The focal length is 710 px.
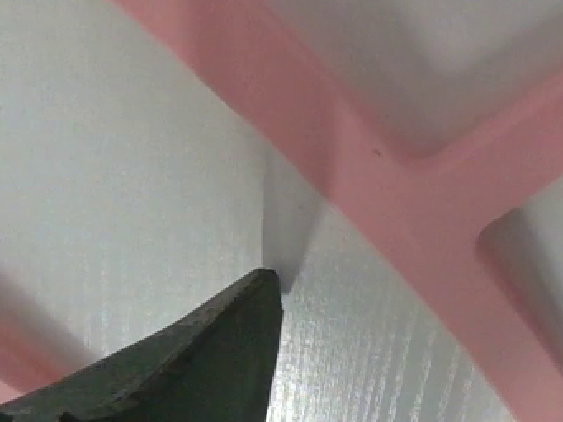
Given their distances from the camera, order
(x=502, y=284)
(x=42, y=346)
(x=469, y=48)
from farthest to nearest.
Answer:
(x=42, y=346)
(x=502, y=284)
(x=469, y=48)

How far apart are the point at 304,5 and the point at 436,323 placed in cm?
7.5

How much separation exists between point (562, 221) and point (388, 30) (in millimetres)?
53

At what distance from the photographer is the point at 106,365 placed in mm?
102

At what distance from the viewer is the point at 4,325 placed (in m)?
0.173

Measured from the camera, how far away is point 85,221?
6.14 inches

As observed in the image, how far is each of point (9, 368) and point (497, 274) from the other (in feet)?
0.368

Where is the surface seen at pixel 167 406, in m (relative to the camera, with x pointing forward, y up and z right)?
(0.093, -0.024, -0.013)

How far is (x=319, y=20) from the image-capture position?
5.00 inches

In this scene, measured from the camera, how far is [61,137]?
0.147 metres

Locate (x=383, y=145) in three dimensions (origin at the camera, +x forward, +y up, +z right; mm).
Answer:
(133, 12, 19)

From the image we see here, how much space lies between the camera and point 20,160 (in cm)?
15.1

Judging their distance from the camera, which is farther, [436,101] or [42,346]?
[42,346]

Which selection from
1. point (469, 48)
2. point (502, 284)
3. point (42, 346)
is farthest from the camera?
point (42, 346)

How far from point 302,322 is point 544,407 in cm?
6.2

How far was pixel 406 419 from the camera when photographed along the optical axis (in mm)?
172

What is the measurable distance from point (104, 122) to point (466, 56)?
0.069 m

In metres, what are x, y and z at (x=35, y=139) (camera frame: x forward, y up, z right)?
(0.148, 0.014, -0.045)

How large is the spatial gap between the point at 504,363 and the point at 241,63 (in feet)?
0.292

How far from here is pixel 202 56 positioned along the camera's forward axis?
131 mm

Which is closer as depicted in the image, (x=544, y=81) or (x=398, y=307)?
(x=544, y=81)

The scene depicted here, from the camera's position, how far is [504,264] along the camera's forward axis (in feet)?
0.480

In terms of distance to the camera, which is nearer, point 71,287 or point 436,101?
point 436,101
